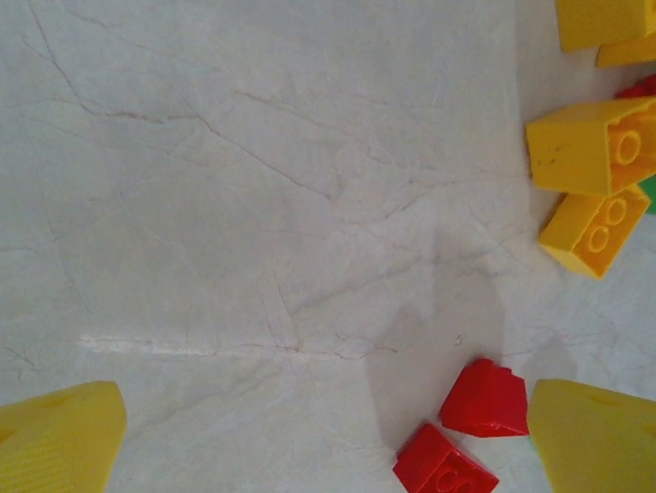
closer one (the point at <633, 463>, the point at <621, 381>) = the point at <633, 463>
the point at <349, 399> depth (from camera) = 19.7 cm
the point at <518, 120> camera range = 19.4 cm
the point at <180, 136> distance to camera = 14.3 cm
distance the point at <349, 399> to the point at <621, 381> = 20.6 cm
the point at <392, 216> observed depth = 18.2 cm
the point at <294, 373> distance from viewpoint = 18.3 cm
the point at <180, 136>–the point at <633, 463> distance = 14.6 cm
